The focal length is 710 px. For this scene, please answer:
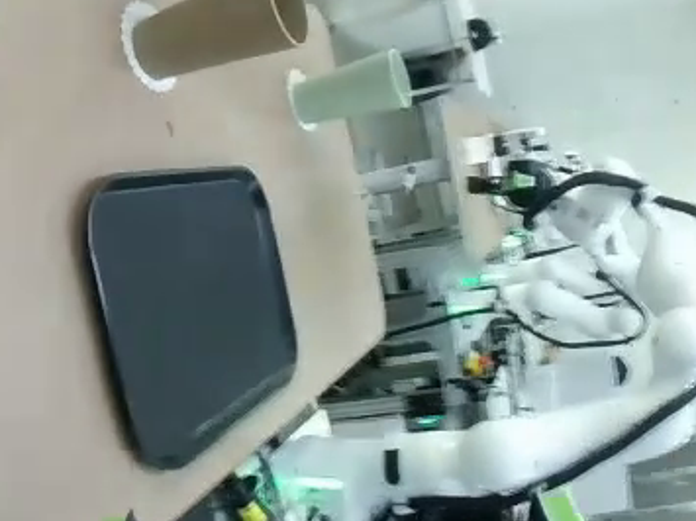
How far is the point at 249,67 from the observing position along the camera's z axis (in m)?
0.897

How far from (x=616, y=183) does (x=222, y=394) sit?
82.7cm

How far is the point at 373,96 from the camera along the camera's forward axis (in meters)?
0.966

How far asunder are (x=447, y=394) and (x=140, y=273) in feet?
6.932

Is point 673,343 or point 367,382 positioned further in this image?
point 367,382

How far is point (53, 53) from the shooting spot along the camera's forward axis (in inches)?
21.37

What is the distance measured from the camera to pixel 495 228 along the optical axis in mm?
2924

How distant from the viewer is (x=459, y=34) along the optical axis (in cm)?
387.7

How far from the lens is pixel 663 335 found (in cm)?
96.8

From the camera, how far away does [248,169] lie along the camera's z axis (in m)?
0.819

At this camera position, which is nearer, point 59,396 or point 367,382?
point 59,396

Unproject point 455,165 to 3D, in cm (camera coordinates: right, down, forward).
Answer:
(35.9, -31.7, 234.2)

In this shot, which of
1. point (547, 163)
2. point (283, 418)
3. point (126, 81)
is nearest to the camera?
point (126, 81)

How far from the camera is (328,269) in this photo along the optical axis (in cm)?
104.3

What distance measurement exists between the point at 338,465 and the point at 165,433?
0.544 m

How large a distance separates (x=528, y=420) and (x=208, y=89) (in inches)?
25.20

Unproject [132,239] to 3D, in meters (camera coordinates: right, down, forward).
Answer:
(-0.190, -0.018, 0.609)

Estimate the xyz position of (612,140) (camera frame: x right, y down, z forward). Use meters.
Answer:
(2.065, -0.945, 5.251)

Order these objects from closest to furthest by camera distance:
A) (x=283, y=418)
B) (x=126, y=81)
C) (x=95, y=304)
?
1. (x=95, y=304)
2. (x=126, y=81)
3. (x=283, y=418)

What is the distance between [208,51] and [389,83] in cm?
36.1

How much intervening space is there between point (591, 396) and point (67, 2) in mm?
2384

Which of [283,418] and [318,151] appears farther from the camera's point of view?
[318,151]

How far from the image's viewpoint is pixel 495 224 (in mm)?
2930
